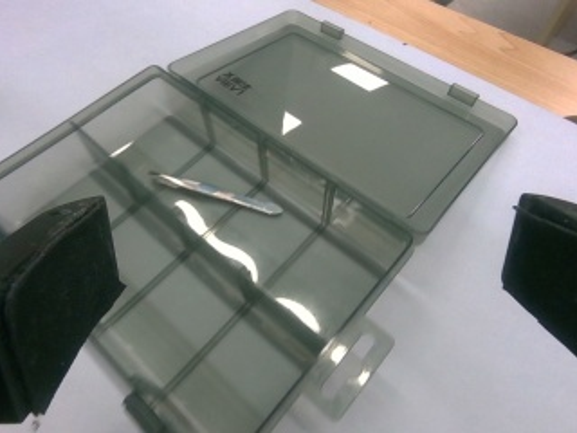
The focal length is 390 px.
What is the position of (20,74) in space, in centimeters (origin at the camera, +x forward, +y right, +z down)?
(31.2, -21.9, -11.6)

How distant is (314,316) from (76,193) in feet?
0.557

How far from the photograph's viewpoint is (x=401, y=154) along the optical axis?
256 millimetres

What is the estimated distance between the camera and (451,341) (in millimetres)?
199

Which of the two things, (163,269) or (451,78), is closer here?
(163,269)

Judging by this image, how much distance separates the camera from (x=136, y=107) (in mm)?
261

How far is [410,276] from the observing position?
0.217 meters

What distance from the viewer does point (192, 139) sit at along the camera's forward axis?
26.8 centimetres

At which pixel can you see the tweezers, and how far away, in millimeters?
(217, 193), 245 millimeters

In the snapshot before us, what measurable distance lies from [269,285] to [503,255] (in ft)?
0.439

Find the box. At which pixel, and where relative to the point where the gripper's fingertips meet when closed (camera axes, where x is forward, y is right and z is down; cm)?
[350,136], offset (15.3, 3.5, -6.3)

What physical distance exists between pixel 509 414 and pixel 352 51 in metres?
0.261

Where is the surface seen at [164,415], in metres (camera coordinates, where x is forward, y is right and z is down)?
(0.181, -0.058, 0.094)

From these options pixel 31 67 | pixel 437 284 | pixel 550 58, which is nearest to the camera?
pixel 437 284

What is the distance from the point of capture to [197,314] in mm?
205

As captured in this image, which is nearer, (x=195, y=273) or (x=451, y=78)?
(x=195, y=273)

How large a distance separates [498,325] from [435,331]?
0.108ft

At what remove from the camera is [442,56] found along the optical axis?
34.3 cm

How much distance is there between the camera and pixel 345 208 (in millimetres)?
217
